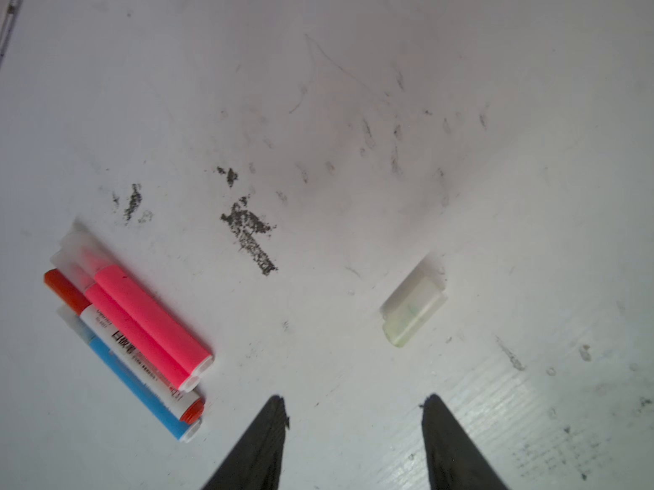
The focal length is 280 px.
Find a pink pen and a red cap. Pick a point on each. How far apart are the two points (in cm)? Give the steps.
Pink pen: pixel (83, 249), depth ≈ 20.0 cm
Red cap: pixel (55, 279), depth ≈ 20.3 cm
Gap across the image ≈ 3.0 cm
Depth gap = 20.3 - 20.0 = 0.3 cm
Total distance = √(gap across the image² + depth gap²) = √(3.0² + 0.3²) = 3.0 cm
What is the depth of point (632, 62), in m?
0.118
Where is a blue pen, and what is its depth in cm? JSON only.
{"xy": [184, 431], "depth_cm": 19.5}
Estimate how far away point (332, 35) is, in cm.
14.6
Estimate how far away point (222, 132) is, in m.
0.169
